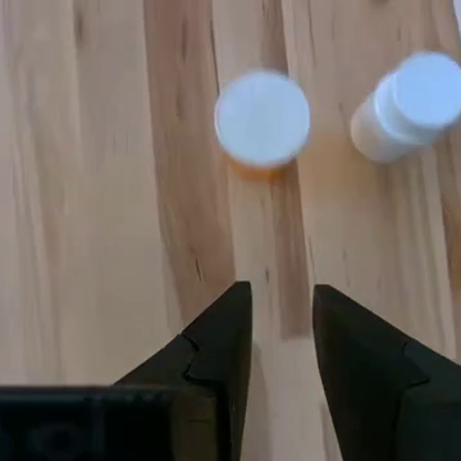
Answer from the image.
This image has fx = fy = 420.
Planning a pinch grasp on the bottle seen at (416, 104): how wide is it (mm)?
~38 mm.
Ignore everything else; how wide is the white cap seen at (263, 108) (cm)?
~4.3 cm.
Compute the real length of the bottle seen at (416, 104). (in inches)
~2.8 in.
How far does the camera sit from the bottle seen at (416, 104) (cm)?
~19.0 cm.
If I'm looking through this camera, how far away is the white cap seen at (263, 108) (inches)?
~7.6 in.
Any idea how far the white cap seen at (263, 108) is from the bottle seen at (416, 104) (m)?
~0.071 m.
